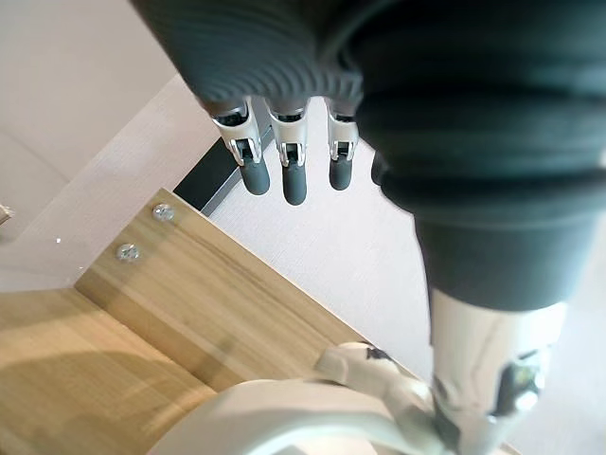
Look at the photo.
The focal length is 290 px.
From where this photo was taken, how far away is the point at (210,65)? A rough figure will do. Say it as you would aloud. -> Sixty-one millimetres.
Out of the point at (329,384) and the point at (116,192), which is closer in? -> The point at (329,384).
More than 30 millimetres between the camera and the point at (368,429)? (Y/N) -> Y.
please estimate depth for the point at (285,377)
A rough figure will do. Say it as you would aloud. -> One hundred thirty-eight millimetres.
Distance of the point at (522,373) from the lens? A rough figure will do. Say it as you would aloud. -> Sixty-four millimetres.
